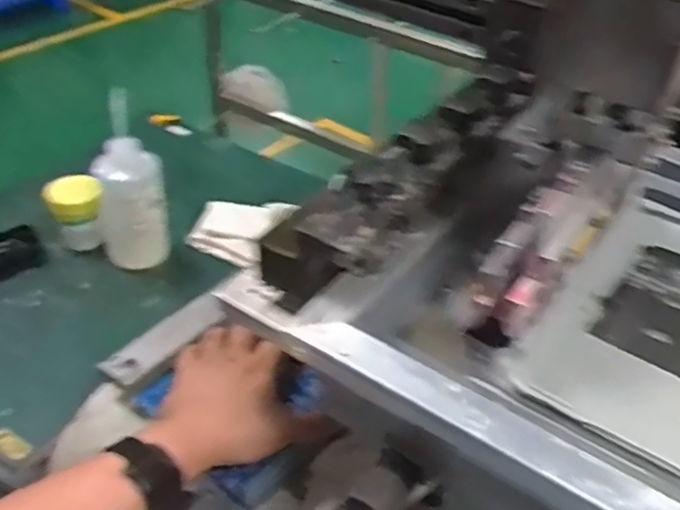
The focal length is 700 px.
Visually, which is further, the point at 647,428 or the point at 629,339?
the point at 629,339

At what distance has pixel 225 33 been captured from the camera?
176.1 centimetres

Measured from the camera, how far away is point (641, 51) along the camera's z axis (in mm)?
385

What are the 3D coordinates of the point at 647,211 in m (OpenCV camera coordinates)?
(0.267, -0.038, 0.609)

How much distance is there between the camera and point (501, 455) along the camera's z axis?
0.392m

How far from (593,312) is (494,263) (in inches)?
4.20

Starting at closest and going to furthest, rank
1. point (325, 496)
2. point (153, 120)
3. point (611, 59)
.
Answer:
point (611, 59) < point (325, 496) < point (153, 120)

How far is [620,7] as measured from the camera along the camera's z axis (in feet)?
1.243

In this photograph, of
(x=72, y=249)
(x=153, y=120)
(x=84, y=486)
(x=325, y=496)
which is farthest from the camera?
(x=153, y=120)

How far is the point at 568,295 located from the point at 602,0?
224 mm

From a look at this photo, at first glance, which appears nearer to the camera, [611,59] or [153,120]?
[611,59]

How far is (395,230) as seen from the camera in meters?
0.519

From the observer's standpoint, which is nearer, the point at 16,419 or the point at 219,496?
the point at 219,496

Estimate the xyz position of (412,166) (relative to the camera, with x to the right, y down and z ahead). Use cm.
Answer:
(5.2, -6.4, 50.4)

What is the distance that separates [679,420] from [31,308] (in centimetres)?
76.2

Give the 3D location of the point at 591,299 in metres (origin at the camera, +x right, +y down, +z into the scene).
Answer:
(0.189, 0.034, 0.529)

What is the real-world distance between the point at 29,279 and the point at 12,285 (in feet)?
0.069

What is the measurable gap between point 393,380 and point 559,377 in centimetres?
11.4

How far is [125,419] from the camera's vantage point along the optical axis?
715 millimetres

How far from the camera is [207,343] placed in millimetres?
646

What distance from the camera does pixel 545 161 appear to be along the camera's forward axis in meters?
0.478

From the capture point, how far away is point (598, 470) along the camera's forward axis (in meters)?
0.393

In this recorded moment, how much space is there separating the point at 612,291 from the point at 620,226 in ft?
0.247
